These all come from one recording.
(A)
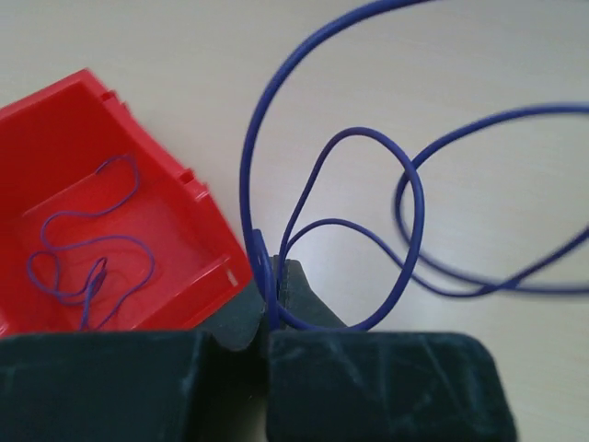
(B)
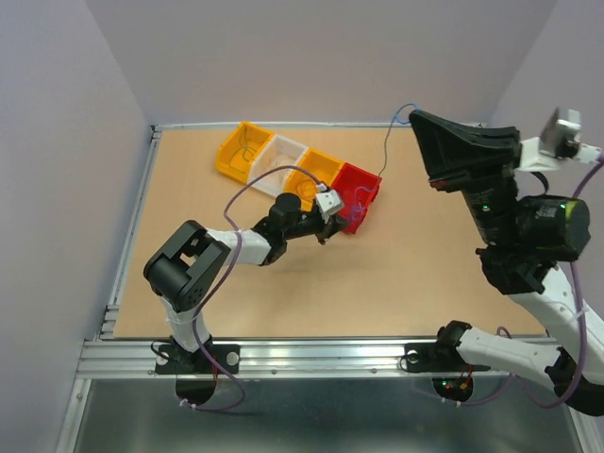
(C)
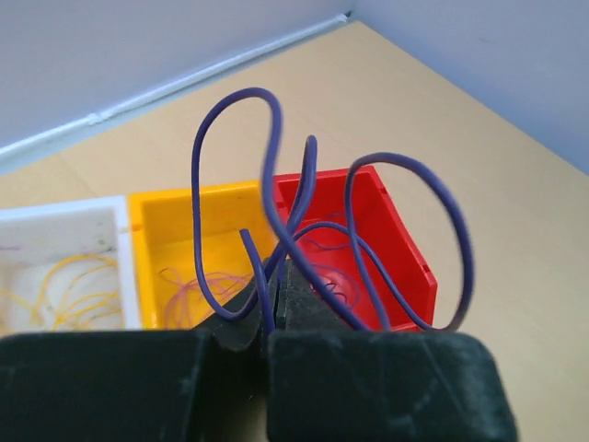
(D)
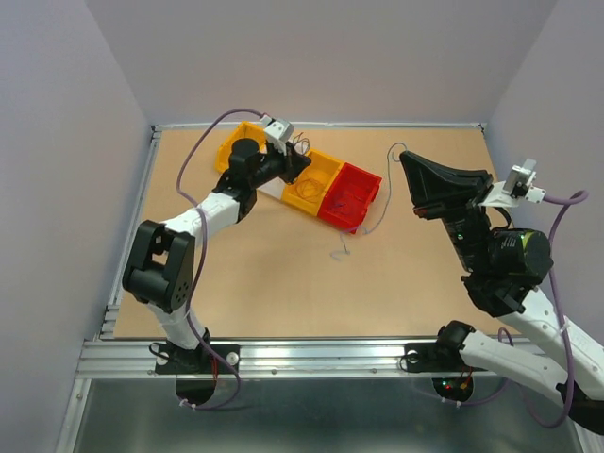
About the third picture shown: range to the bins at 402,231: 0.342 m
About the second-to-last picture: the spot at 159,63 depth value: 0.469 m
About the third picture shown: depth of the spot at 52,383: 0.032 m
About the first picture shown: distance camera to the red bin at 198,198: 0.198 m
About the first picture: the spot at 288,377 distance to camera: 0.033 m
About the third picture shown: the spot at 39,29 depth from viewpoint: 0.338 m
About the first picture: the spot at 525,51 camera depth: 0.389 m
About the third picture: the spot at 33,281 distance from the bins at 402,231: 0.333 m
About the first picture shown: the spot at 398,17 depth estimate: 0.414 m
